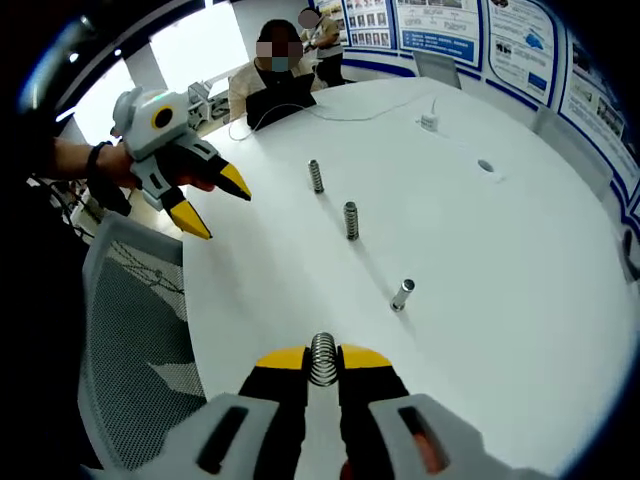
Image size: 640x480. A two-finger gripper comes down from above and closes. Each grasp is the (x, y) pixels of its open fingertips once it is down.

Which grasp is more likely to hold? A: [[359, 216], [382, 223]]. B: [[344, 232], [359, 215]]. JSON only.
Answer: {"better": "B", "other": "finger_hits_object"}

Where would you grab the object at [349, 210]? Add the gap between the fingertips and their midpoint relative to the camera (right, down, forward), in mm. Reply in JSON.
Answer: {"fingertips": [[336, 224], [366, 222]], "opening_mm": 37, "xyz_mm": [33, -29, 249]}

